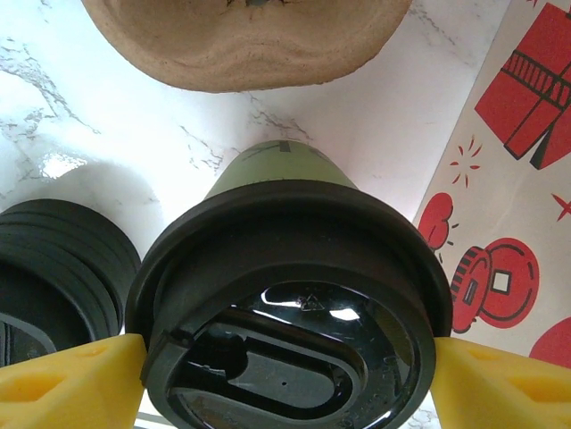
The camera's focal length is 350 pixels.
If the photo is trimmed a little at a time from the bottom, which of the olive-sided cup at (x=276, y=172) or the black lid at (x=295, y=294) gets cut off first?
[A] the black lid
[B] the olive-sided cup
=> A
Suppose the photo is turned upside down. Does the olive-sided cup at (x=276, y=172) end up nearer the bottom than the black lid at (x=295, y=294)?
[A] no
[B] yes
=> B
